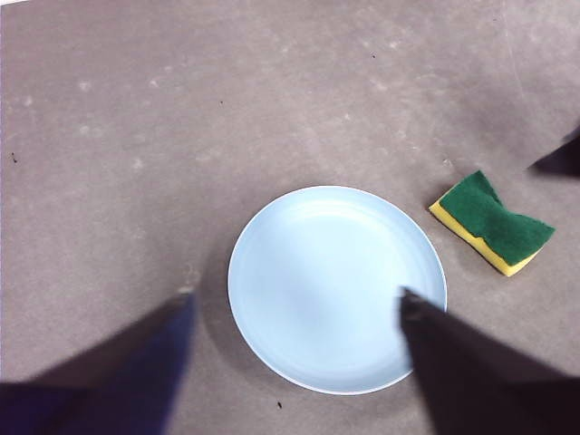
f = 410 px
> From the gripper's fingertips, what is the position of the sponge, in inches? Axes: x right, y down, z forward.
(8.1, -0.2, 10.6)
